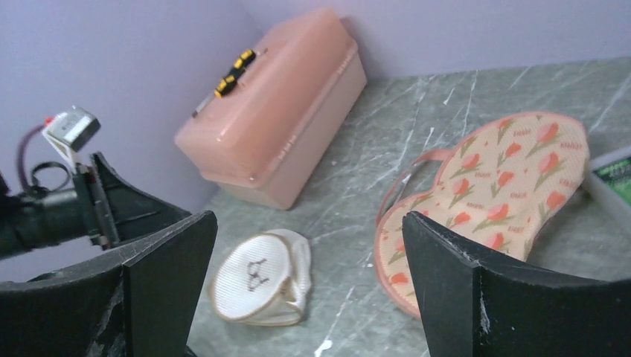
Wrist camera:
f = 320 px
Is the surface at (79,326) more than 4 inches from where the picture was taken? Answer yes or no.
No

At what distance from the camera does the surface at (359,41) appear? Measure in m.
About 0.745 metres

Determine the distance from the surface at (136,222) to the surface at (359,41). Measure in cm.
About 61.3 centimetres

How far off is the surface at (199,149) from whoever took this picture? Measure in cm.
About 60.0 centimetres

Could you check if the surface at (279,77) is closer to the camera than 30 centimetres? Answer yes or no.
No

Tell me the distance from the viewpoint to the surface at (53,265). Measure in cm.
About 63.9 centimetres

